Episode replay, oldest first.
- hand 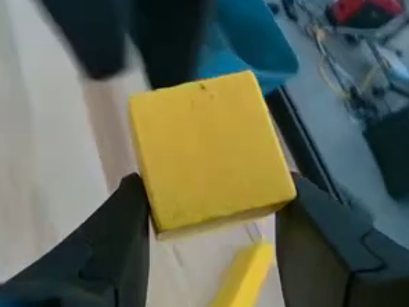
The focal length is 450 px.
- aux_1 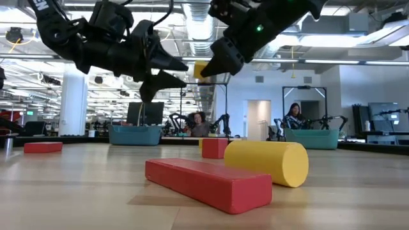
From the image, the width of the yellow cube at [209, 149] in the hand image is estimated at 29 millimeters.
